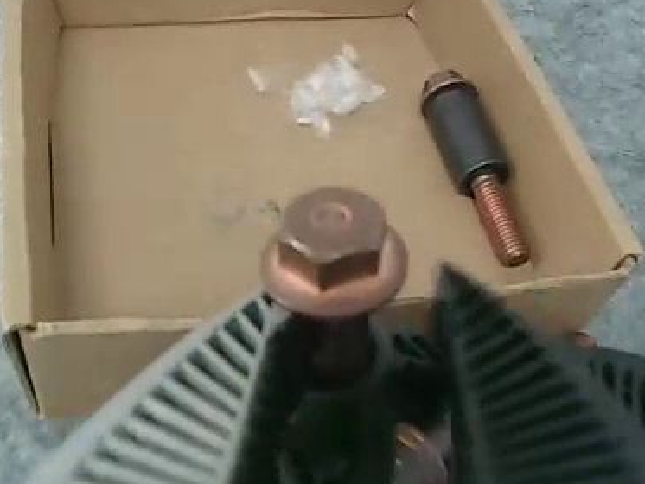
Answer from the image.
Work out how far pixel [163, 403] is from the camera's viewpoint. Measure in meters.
Approx. 0.098 metres.
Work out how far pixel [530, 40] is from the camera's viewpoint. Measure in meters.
Approx. 0.308 metres.
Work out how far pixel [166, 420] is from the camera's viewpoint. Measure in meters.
Approx. 0.096 metres.
